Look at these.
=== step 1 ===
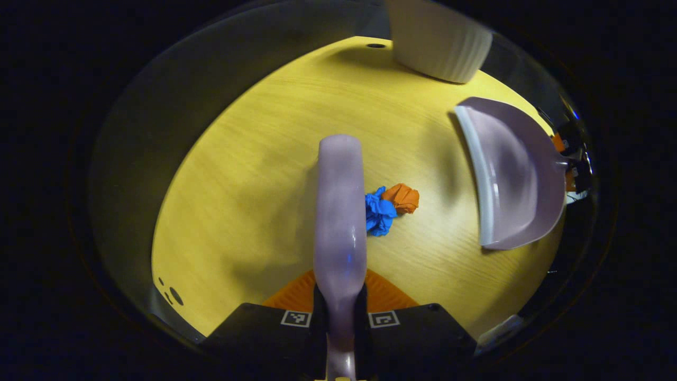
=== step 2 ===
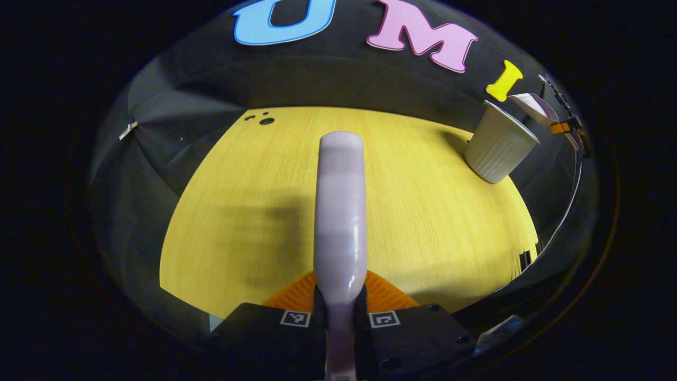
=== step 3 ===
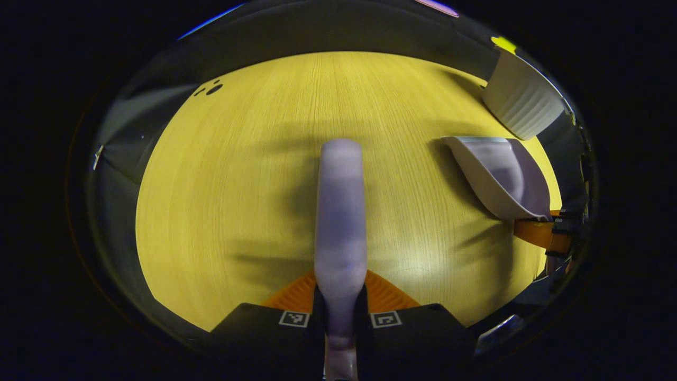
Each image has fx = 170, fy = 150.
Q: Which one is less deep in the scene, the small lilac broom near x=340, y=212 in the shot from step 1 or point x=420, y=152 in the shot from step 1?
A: the small lilac broom near x=340, y=212 in the shot from step 1
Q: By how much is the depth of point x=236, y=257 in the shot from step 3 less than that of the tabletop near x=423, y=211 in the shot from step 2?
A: 15.3 centimeters
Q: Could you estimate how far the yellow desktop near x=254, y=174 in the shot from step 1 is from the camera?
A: 18.2 centimeters
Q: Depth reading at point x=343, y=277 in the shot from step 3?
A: 9.4 centimeters
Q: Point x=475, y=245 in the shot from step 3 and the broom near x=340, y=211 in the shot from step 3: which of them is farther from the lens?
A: point x=475, y=245 in the shot from step 3
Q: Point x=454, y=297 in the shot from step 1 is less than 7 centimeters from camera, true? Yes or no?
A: no
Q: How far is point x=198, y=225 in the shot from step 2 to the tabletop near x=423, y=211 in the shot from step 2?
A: 45.8 centimeters
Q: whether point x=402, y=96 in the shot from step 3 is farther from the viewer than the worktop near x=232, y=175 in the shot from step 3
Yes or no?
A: yes
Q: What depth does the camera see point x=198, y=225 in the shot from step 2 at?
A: 25.0 centimeters
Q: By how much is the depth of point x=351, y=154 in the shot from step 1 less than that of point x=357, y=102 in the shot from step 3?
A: 9.4 centimeters
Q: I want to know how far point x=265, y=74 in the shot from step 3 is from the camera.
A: 27.2 centimeters
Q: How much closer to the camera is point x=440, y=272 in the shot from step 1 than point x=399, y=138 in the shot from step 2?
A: 32.9 centimeters
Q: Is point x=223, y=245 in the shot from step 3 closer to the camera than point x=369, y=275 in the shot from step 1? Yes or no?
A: no
